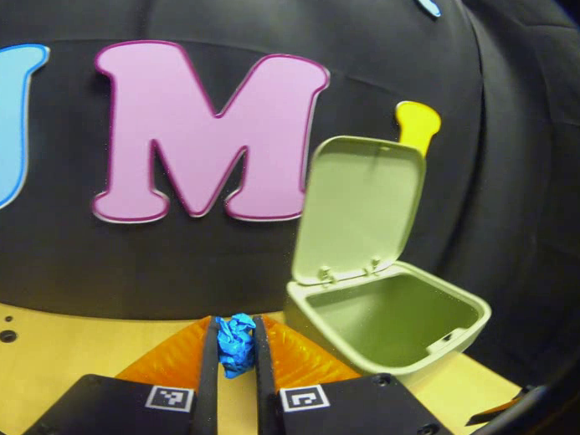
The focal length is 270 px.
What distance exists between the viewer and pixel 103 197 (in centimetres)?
32.4

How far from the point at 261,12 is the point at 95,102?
0.30 metres

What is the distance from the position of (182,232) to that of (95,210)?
148 millimetres

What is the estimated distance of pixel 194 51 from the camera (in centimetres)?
29.4

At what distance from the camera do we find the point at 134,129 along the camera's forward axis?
0.30 m

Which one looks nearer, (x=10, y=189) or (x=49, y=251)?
(x=10, y=189)

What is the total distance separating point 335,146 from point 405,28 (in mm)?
428

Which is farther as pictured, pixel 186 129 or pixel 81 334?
pixel 81 334

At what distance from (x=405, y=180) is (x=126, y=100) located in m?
0.40

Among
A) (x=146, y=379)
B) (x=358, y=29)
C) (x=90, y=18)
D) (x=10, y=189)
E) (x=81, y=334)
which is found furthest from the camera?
(x=81, y=334)

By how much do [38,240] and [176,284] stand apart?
271 mm

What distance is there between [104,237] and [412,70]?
2.215ft

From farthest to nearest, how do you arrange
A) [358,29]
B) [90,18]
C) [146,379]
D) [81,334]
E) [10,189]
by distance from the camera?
[81,334]
[358,29]
[10,189]
[90,18]
[146,379]

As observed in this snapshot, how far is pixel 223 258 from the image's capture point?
0.46m

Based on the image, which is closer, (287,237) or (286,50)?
(286,50)

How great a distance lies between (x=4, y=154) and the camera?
21.6cm

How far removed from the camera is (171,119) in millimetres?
321

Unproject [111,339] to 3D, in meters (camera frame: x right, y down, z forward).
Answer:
(-0.359, 0.311, 0.426)

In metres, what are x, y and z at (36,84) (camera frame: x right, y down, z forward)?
(-0.348, -0.217, 0.204)

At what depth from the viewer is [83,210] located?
0.32 m

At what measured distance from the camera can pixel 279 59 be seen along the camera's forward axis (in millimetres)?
347

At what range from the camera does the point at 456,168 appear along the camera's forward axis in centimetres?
58.9

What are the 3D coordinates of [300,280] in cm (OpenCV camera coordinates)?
(1.5, 8.7, 31.8)
